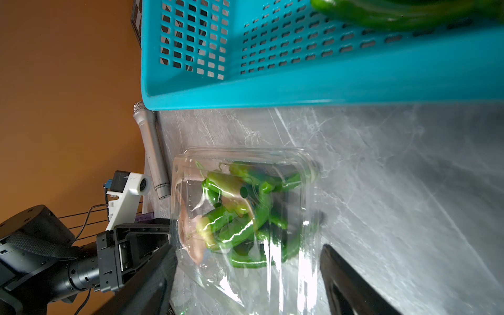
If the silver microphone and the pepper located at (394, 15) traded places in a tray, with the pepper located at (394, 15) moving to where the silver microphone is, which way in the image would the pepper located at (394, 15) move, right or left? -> left
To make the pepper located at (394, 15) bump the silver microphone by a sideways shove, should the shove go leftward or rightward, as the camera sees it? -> leftward
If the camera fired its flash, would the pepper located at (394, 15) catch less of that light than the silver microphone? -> no
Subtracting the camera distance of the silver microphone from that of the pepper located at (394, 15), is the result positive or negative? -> negative
